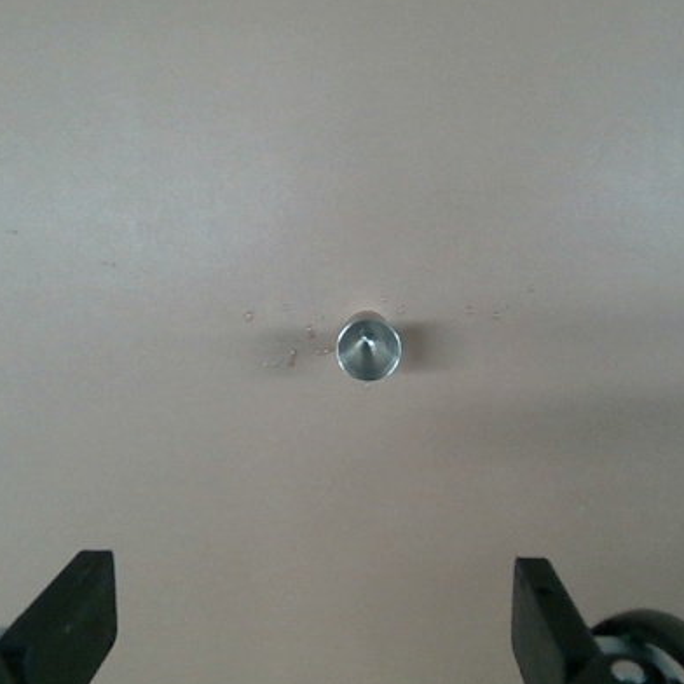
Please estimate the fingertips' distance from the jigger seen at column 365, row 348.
13.6 in
